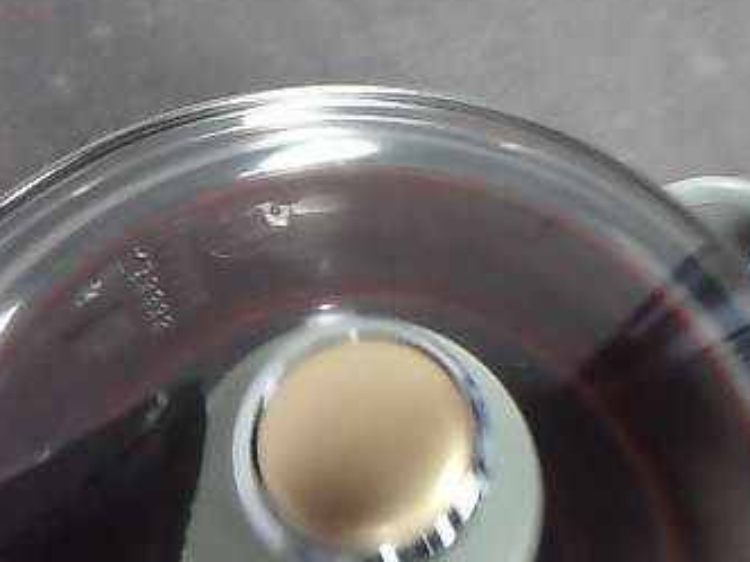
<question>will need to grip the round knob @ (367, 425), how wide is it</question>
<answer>40 mm</answer>
